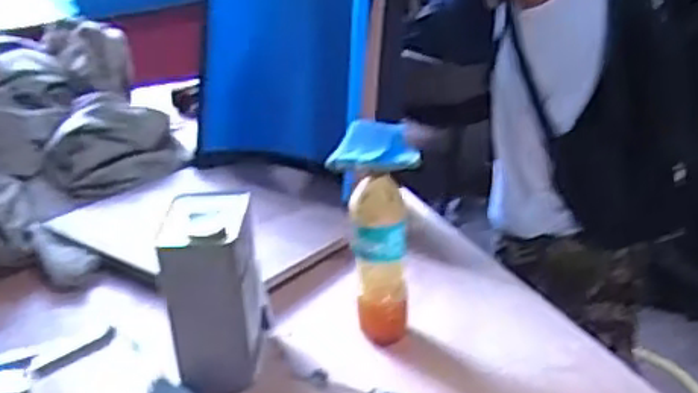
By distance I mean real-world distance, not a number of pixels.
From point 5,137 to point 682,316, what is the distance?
201.9cm

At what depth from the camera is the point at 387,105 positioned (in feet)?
5.069

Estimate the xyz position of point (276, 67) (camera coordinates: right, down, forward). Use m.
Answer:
(-0.150, -0.268, 1.782)

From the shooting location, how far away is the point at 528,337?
121.0 centimetres

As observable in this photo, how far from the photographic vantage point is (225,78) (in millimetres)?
1805

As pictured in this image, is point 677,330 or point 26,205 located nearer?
point 26,205

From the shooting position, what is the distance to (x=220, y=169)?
1844 mm

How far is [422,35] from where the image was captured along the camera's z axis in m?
2.756

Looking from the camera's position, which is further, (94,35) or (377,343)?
(94,35)

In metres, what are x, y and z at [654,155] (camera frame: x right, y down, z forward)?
(0.466, -0.062, 1.283)

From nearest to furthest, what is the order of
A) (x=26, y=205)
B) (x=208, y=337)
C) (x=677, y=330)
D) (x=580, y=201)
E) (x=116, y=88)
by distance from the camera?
(x=208, y=337)
(x=580, y=201)
(x=26, y=205)
(x=116, y=88)
(x=677, y=330)

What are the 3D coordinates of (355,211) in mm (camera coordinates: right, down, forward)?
(10, 21, 1175)

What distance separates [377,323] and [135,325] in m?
0.399

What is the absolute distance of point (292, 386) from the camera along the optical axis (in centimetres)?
114.8

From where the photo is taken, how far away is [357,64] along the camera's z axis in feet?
5.027

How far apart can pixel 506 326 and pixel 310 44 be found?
78.4 cm

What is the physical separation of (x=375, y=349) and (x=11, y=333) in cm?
58.3

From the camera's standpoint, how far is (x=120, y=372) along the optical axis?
1228 mm

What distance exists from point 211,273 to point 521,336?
18.00 inches

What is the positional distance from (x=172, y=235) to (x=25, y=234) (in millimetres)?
559

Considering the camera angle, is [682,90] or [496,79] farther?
[496,79]

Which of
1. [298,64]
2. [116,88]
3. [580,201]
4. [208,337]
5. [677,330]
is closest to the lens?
[208,337]

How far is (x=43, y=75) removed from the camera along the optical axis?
211.8 cm
